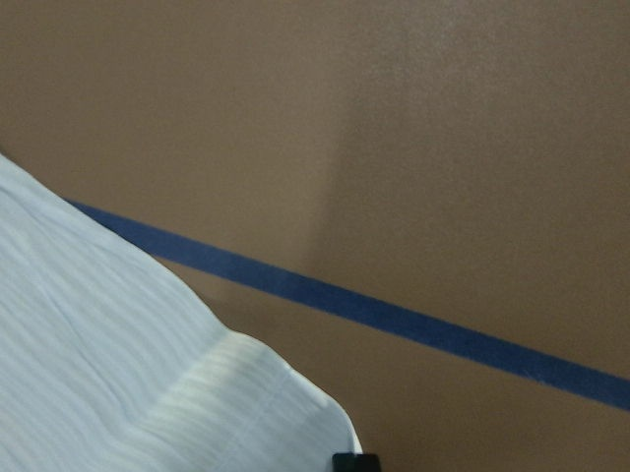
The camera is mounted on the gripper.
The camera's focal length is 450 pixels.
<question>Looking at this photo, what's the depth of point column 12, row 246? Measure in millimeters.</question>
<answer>Its depth is about 172mm.</answer>
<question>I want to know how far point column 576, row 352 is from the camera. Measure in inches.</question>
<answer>Around 6.1in.</answer>
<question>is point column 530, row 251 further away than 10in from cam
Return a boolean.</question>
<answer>False</answer>
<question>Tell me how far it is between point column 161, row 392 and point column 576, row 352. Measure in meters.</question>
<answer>They're about 0.146m apart.</answer>
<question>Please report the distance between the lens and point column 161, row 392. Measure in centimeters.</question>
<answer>I'd estimate 16.5cm.</answer>
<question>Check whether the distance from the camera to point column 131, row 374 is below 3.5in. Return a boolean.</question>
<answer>False</answer>
